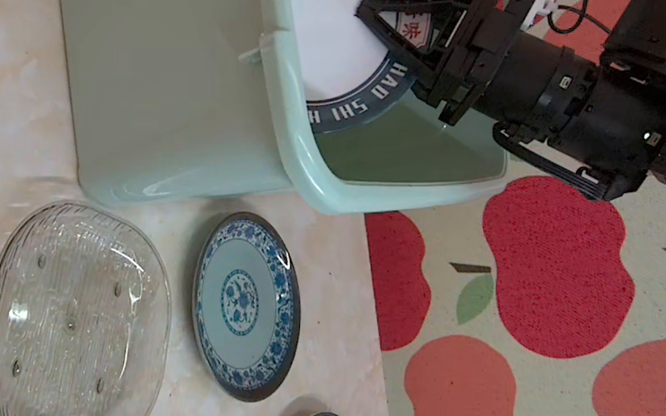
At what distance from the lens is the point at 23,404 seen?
12.00 inches

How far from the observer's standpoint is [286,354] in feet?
1.747

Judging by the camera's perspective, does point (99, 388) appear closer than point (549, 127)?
Yes

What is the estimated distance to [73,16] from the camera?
35.2 cm

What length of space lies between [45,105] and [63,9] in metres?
0.069

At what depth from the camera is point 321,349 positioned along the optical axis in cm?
61.8

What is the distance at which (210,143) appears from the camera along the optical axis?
28.5cm

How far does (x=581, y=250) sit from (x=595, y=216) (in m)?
0.036

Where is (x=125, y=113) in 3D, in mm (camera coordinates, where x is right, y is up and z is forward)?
(-128, 55, 326)

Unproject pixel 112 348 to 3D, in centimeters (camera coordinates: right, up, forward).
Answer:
(-15.4, -9.3, 36.9)

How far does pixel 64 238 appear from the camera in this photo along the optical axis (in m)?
0.342

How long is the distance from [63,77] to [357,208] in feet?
0.735

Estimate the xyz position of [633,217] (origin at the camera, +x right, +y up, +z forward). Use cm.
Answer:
(28.9, -0.7, 68.1)

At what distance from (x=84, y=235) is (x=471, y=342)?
0.532 m

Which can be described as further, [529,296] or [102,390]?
[529,296]

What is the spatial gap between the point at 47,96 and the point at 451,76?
27.2 centimetres

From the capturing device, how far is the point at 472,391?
2.491 feet

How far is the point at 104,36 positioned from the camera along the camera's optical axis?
1.093 feet

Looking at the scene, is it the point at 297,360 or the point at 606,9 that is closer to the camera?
the point at 297,360

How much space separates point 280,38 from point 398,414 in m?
0.651

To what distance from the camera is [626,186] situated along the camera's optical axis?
16.74 inches

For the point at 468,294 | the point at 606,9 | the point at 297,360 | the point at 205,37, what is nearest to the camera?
the point at 205,37

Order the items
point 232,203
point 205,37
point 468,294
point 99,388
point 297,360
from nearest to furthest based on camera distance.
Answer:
point 205,37 → point 99,388 → point 232,203 → point 297,360 → point 468,294
